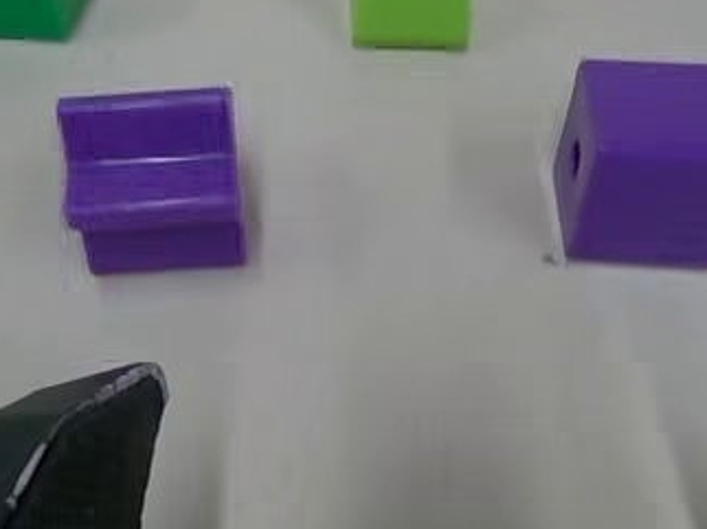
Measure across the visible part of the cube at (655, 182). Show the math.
Actual span ≈ 3.9 cm
Opposite edges: (649, 267), (665, 61)
Span in pixels = √((665 - 649)² + (267 - 61)²) = 207 px
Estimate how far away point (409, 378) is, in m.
0.146
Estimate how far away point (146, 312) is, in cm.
15.2
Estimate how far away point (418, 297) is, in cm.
15.8
